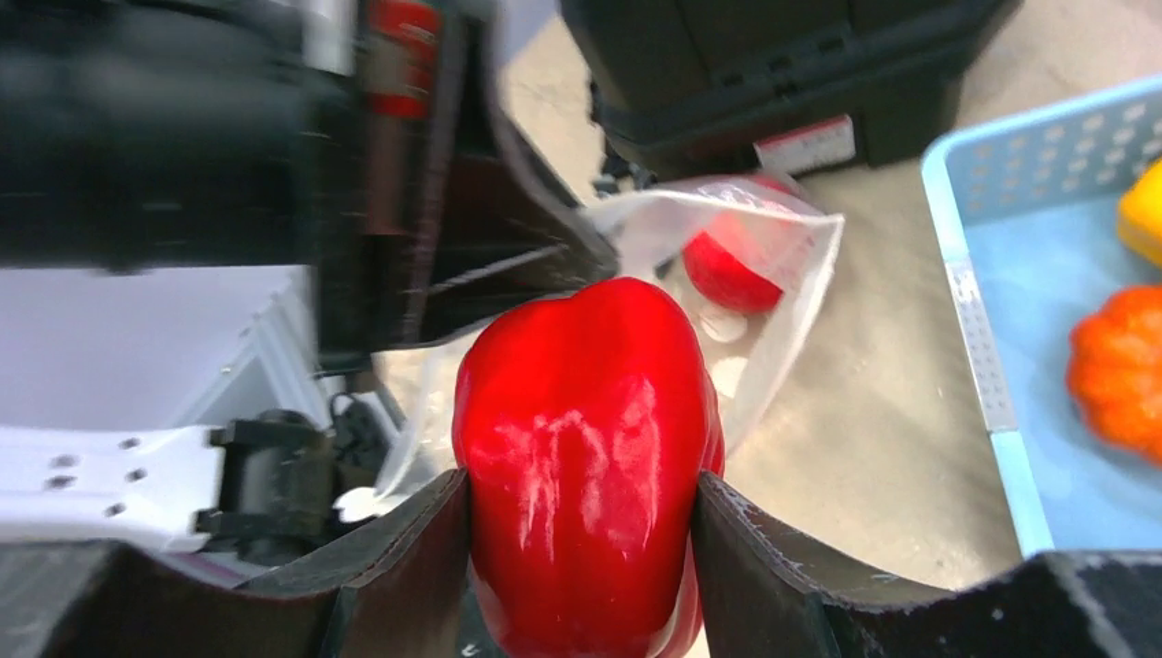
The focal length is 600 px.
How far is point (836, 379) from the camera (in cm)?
35.3
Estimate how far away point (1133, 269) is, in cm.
30.2
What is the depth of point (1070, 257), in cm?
31.7
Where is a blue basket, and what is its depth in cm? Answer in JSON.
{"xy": [1031, 174], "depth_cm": 30.4}
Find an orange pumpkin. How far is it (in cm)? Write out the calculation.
Position in the image: (1116, 363)
Endpoints: (1114, 295), (1114, 444)
Apparent size = 444 - 295 = 149 px
Physical size ≈ 6.5 cm
Distance = focal length · physical size / apparent size = 600 · 6.5 / 149 = 26.2 cm
